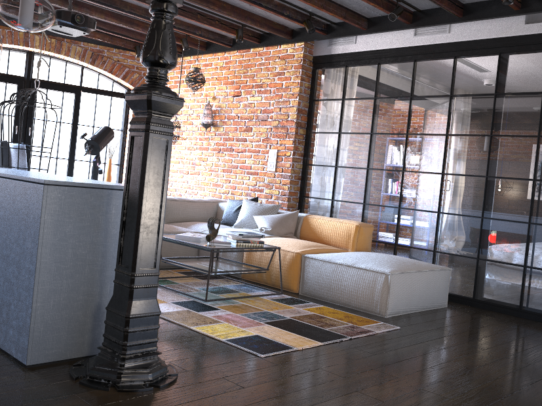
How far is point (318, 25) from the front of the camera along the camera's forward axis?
20.3 feet

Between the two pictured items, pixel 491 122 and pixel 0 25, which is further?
pixel 0 25

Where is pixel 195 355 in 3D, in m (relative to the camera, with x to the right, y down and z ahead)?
(-0.39, 0.79, 3.02)

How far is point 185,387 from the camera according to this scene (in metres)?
2.56

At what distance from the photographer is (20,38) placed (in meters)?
7.69

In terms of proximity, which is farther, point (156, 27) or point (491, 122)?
point (491, 122)

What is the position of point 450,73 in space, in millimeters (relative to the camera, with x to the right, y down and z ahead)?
(1726, -1251, 5580)

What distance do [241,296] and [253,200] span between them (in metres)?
2.00

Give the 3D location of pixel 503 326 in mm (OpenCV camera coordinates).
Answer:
(1813, 965, 4588)

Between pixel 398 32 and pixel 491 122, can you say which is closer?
pixel 491 122

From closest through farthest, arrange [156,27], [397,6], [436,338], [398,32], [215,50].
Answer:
[156,27], [436,338], [397,6], [398,32], [215,50]

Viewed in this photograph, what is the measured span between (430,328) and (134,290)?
2.50m

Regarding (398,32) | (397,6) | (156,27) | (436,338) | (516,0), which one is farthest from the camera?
(398,32)

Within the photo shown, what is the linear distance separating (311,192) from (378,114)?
1.20 metres

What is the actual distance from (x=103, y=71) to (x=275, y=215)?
3.93m

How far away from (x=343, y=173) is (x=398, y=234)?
94cm

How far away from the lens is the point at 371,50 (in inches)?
243

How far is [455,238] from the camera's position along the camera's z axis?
5.48 metres

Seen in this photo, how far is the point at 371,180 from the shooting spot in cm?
614

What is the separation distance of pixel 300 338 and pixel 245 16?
3816 mm

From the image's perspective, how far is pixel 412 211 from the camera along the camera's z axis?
579 centimetres

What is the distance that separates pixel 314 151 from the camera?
6682 mm

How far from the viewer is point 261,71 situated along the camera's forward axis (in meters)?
7.05
